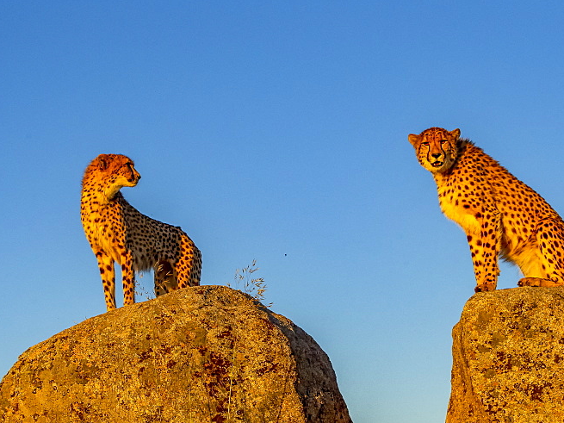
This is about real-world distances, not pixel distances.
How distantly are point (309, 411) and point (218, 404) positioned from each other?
63cm

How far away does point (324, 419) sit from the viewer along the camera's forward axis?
960 cm

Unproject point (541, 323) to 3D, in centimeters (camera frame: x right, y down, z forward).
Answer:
(139, 60, 938)

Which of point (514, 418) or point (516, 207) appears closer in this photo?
point (514, 418)

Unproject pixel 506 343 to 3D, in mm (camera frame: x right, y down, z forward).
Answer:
(1204, 706, 9375)

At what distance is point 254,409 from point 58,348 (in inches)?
44.8

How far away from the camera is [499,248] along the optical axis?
1274 cm

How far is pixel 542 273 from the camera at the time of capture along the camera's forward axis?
12173mm

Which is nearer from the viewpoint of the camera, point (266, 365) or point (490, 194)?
point (266, 365)

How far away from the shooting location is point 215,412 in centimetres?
884

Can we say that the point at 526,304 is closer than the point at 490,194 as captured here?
Yes

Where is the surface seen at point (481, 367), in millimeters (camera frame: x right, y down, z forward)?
(1072, 836, 9388)

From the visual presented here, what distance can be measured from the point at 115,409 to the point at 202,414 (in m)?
0.44

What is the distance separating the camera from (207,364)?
9072 millimetres

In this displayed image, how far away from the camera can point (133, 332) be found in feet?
30.4

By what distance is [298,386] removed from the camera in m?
9.21

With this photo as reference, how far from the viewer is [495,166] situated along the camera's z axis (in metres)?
13.3

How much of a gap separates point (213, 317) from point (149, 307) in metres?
0.37

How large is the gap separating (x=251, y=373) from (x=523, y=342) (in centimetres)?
148

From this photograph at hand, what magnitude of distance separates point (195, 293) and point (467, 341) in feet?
5.11

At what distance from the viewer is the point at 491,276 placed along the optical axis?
1204cm
